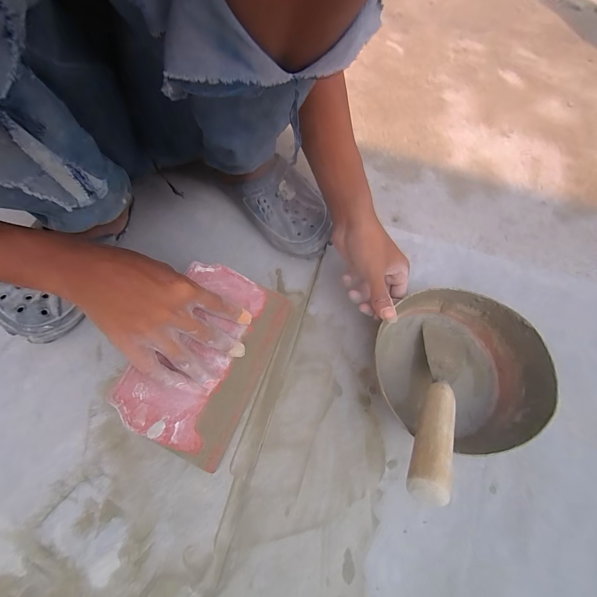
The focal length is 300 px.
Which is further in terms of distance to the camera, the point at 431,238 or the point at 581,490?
the point at 431,238

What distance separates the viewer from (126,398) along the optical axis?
0.27m

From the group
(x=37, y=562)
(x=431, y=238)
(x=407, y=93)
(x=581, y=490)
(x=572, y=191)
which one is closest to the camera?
(x=37, y=562)

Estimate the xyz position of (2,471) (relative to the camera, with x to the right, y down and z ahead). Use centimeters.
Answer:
(-32.1, 18.8, 32.9)

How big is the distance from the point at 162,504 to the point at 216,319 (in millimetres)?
208

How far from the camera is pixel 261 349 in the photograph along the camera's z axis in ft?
1.26

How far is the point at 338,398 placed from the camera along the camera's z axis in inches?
14.89

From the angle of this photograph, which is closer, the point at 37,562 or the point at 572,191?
the point at 37,562

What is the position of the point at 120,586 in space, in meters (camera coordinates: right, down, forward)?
(-0.174, 0.282, 0.297)

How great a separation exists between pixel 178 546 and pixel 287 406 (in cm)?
17.6

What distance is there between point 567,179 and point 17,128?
0.77m

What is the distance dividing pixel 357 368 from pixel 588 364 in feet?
1.06

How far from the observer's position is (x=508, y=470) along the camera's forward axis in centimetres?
35.7

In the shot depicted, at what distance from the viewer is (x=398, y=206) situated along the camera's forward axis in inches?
19.93

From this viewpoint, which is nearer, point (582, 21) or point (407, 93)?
point (407, 93)

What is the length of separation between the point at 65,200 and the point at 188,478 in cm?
30.0

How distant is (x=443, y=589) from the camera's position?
31.3cm

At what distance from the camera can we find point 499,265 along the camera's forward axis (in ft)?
1.54

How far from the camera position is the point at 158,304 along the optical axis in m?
0.26

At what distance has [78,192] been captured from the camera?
0.19m

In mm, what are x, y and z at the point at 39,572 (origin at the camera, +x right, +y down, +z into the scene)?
(-254, 269, 298)

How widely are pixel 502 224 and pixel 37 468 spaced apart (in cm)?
71.3

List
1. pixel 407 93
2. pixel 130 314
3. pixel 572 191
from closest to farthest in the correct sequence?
pixel 130 314, pixel 572 191, pixel 407 93
